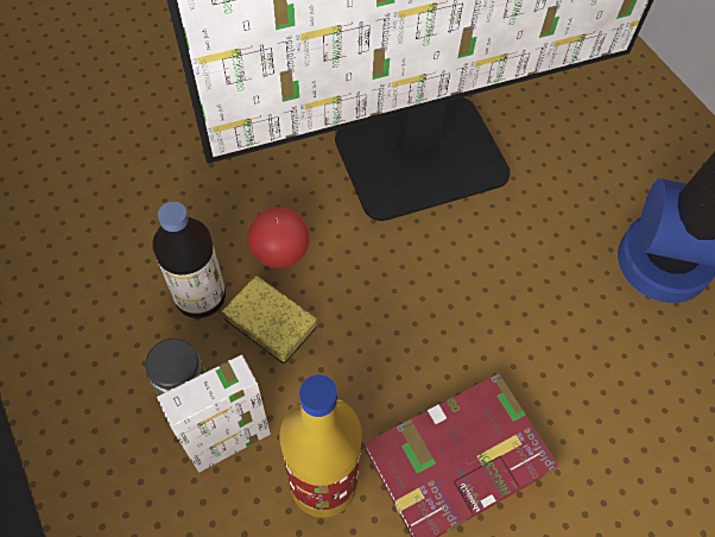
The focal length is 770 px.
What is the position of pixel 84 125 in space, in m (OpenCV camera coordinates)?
(-0.395, -0.207, 1.114)

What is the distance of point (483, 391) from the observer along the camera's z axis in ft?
2.985

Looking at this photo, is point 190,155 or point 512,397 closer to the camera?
point 512,397

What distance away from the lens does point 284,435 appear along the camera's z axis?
0.699 m

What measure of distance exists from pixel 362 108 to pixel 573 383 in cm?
42.8

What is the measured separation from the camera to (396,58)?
35.21 inches

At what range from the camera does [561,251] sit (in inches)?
40.56

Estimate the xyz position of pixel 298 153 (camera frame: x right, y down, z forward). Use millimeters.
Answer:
(-84, -165, 1098)

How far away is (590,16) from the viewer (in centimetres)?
95.0

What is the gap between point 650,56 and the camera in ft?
3.967

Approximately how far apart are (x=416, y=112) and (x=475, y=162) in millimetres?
129

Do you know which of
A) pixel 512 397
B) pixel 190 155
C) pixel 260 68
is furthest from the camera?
pixel 190 155

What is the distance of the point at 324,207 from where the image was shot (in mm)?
1055

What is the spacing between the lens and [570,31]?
0.962 m

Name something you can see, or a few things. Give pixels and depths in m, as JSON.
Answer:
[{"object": "bottle", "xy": [321, 449], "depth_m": 0.671}, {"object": "sponge", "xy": [270, 318], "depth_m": 0.944}, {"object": "box", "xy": [216, 412], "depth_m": 0.759}]

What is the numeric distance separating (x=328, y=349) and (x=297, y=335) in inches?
1.81

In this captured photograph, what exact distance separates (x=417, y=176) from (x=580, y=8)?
303mm
